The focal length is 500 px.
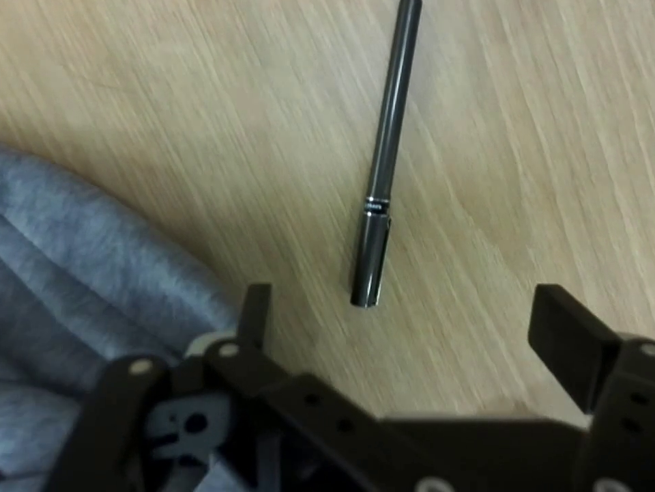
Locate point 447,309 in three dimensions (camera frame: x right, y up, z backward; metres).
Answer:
(0.057, -0.030, -0.239)

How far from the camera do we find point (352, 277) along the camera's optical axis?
9.39 inches

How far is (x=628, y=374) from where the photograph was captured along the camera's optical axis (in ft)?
0.34

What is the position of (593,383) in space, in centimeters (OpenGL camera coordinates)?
(6.8, -3.5, -13.1)

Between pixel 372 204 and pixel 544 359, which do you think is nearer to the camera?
pixel 544 359

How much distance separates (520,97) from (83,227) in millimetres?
194

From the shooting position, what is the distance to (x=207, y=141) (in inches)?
9.03

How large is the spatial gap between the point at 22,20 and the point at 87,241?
0.357 feet

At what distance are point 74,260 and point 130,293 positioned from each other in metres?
0.03

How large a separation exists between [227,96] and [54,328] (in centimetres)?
12.8

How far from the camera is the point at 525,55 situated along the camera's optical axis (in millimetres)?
216

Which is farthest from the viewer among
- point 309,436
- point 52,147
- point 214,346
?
point 52,147

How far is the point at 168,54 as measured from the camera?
8.76 inches

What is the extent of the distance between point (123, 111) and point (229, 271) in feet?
0.29

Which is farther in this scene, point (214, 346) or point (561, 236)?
point (561, 236)

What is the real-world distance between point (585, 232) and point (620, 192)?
0.072 feet

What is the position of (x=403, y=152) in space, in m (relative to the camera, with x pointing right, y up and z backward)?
(0.034, 0.042, -0.226)

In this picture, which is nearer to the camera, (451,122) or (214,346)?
(214,346)

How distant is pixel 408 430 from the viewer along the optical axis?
94mm

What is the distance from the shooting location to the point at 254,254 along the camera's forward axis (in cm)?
23.9

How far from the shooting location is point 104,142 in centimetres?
23.1

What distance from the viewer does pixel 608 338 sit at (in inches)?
5.07

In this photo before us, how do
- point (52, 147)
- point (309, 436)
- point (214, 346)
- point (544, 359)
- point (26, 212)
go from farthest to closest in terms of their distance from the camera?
point (52, 147)
point (26, 212)
point (544, 359)
point (214, 346)
point (309, 436)
